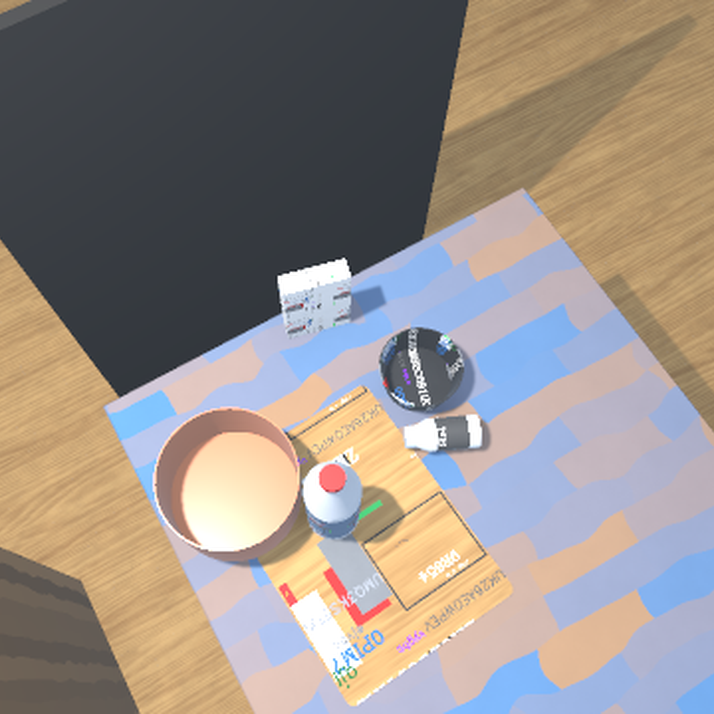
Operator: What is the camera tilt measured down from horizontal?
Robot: about 68 degrees
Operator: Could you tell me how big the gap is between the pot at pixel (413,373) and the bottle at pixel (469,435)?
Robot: about 14 mm
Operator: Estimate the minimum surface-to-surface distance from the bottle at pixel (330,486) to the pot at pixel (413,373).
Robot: about 133 mm
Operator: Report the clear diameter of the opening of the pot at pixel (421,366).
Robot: about 111 mm
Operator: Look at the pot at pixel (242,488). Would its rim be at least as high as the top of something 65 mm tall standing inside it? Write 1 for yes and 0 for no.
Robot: 1
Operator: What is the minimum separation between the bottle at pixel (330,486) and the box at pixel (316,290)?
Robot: about 226 mm
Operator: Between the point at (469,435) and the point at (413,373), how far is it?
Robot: about 128 mm
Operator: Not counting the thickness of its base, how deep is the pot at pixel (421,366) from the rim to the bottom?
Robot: about 48 mm
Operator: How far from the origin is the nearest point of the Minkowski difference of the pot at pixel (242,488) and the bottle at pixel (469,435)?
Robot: about 147 mm
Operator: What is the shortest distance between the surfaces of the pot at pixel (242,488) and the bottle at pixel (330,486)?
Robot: about 9 mm
